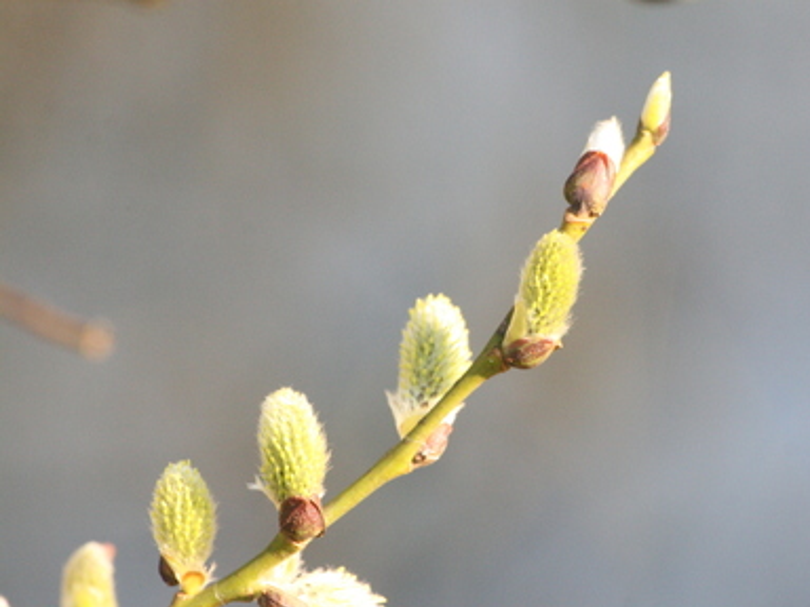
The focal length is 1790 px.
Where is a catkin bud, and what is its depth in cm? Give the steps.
Pixel: (429, 369)
Edge pixels: (416, 464), (439, 296)
Span in pixels = √((439 − 416)² + (464 − 296)²) = 170 px
Physical span ≈ 2.0 cm
Distance from the camera = focal length × physical span ÷ span in pixels = 1790 × 2.0 ÷ 170 = 21.1 cm
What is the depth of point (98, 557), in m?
0.167
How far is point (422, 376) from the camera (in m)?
0.214
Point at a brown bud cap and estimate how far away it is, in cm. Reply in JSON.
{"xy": [591, 184], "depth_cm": 20.5}
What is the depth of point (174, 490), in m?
0.198
